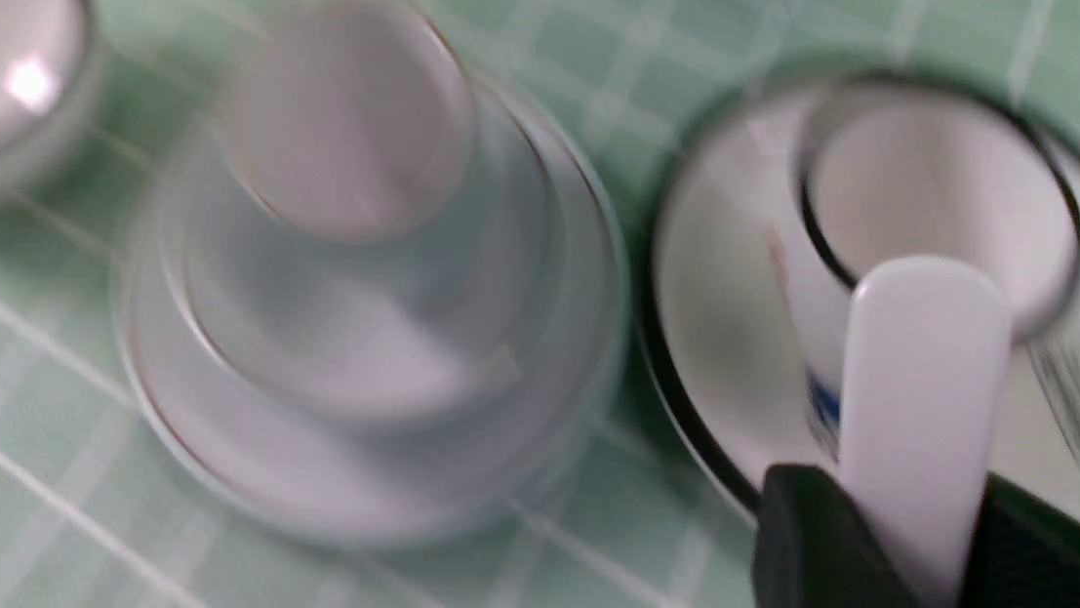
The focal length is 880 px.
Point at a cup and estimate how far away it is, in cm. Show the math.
Location: (928, 179)
Edges: (785, 276), (1054, 158)
Size in pixels = sqrt((1054 - 785)**2 + (276 - 158)**2) = 294 px
True size ~ 9.0 cm
Depth = focal length * true size / size in pixels = 880 * 9.0 / 294 = 26.9 cm
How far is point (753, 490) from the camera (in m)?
0.276
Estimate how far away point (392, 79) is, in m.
0.258
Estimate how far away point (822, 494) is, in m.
0.111
